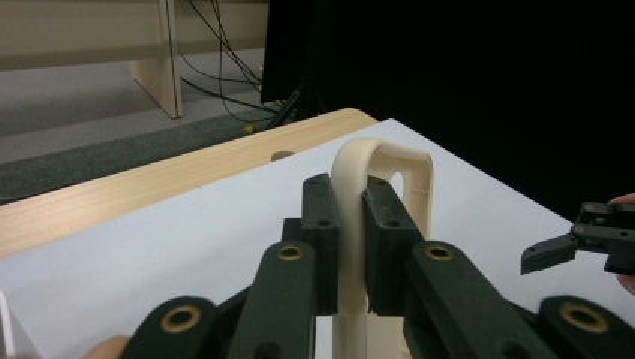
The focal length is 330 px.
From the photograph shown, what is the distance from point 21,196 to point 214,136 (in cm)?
77.4

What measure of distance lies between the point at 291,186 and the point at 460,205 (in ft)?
0.786

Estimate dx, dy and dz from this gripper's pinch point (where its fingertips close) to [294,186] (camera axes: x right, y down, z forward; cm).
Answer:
(-4.0, 0.1, 31.5)

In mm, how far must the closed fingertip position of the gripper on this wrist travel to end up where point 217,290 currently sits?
228

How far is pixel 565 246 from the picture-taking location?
0.234 metres

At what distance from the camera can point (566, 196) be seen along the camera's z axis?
2.971 feet

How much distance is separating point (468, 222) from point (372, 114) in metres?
0.955

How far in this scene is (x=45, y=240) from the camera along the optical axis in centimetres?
32.8

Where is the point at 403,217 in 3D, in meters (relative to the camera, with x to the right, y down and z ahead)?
(0.022, 0.009, 0.082)

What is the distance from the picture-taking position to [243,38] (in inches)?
64.14

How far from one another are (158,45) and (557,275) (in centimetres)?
162.4

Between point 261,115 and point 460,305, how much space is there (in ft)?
6.141

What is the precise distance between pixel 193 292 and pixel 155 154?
133.3 centimetres

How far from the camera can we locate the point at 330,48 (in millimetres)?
1373

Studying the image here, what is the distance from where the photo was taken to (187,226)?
346mm

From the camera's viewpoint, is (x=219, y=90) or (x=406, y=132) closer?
(x=406, y=132)

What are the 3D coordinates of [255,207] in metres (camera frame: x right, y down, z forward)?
(-0.074, 0.032, 0.387)

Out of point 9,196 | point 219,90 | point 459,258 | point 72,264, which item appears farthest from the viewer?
point 219,90

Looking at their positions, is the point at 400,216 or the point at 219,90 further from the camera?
the point at 219,90

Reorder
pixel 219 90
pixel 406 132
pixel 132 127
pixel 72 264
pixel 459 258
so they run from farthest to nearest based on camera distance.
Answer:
pixel 219 90
pixel 132 127
pixel 406 132
pixel 72 264
pixel 459 258

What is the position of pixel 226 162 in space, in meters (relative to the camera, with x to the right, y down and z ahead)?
(-0.132, -0.026, 0.476)

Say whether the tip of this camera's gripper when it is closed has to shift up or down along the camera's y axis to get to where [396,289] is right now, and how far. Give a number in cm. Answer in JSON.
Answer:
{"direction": "down", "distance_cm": 1.9}

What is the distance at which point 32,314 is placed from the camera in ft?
0.826

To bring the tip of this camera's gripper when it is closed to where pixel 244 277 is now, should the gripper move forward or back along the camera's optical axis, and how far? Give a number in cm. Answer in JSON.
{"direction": "forward", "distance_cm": 19.8}

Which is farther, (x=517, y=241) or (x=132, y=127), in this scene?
(x=132, y=127)

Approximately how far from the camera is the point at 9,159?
1.278m

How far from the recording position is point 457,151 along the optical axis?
1108 millimetres
